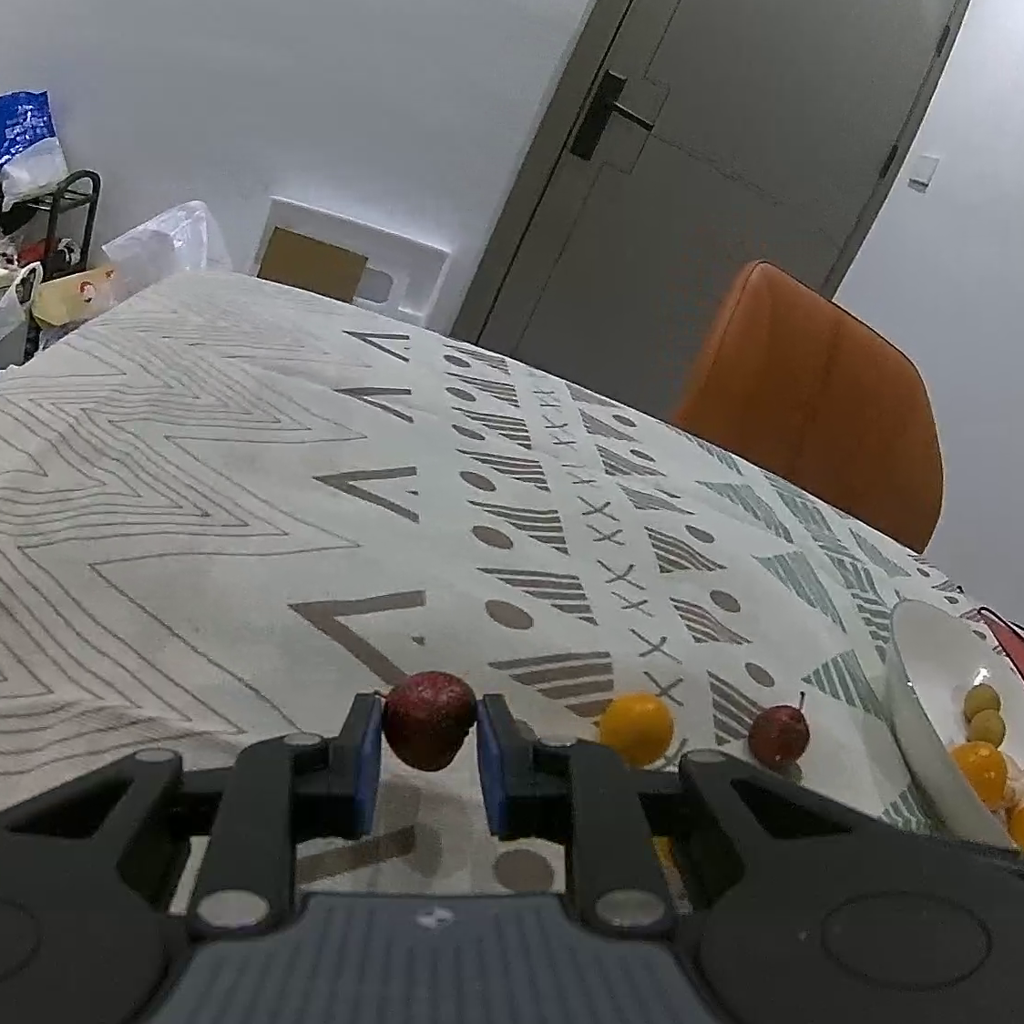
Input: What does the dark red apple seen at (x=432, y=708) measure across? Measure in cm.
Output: approximately 1.9 cm
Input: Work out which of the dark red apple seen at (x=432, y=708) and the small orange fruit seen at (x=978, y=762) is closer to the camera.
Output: the dark red apple
